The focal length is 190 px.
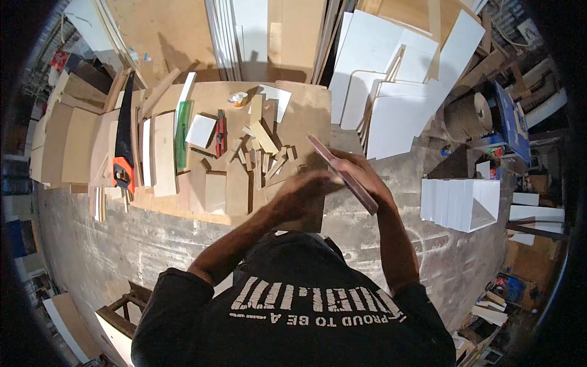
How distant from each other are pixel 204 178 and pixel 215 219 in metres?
0.147

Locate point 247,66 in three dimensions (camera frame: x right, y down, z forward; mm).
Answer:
(-303, -776, 1120)

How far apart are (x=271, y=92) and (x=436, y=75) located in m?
1.269

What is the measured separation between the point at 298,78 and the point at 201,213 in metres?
1.016

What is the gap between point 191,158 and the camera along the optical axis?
0.611 meters

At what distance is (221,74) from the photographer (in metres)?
1.127

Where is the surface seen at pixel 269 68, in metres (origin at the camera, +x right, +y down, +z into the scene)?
(-0.144, -0.740, 1.109)

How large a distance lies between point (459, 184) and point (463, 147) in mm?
1056

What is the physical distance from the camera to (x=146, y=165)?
553mm

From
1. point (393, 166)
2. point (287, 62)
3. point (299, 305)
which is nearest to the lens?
point (299, 305)

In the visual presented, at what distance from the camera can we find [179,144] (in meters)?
0.603

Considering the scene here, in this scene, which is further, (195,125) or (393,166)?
(393,166)

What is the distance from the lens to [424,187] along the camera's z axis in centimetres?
138.5

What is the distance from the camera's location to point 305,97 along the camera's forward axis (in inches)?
24.89

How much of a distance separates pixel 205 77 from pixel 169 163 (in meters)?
0.877

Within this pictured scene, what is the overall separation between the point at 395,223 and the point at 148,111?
0.928 metres

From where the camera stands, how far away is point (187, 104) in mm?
609

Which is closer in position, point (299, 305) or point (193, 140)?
point (299, 305)

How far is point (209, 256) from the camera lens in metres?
0.333

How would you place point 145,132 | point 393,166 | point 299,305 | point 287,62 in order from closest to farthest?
point 299,305, point 145,132, point 287,62, point 393,166

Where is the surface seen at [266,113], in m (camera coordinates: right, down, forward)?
(-0.084, -0.225, 0.619)

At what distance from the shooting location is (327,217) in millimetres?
1463
